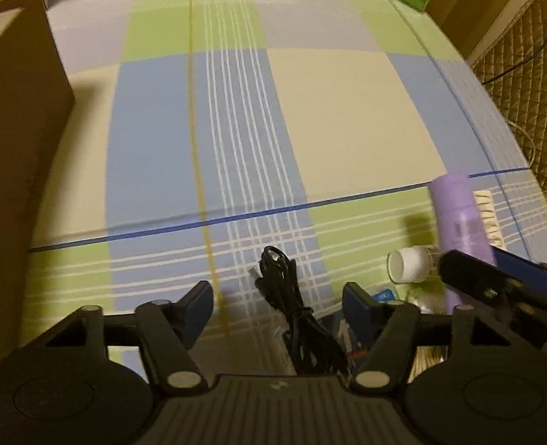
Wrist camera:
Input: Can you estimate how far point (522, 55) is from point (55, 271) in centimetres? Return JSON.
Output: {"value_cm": 93.8}
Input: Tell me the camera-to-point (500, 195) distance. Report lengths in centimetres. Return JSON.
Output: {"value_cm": 27.5}
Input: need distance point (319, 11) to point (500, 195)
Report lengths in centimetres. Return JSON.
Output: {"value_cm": 30.3}
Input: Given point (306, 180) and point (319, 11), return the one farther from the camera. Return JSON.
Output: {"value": "point (319, 11)"}
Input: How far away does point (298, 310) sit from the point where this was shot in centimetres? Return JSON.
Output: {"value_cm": 17.3}
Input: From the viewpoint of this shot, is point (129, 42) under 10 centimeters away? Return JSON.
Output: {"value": false}
